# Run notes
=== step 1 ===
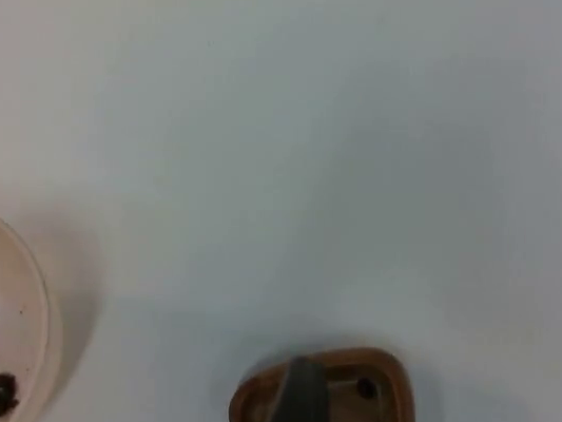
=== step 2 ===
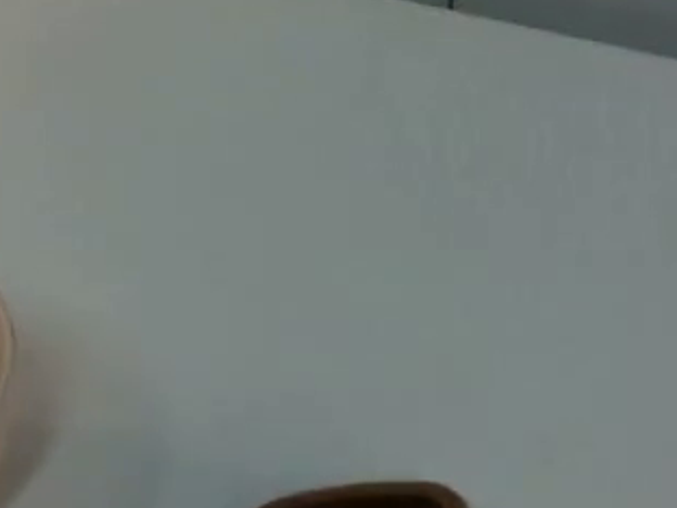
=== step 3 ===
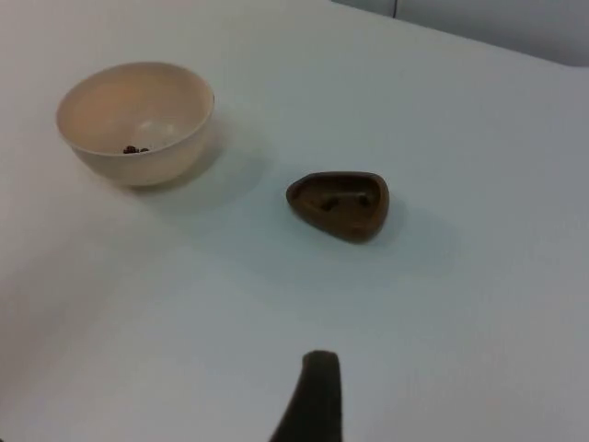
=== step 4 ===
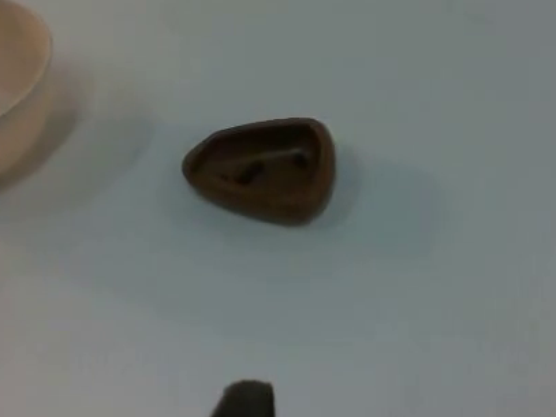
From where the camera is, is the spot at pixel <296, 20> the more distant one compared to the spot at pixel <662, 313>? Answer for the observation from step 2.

Yes.

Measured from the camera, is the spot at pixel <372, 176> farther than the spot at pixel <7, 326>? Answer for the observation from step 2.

Yes.

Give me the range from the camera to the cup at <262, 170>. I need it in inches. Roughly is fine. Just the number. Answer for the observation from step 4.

21

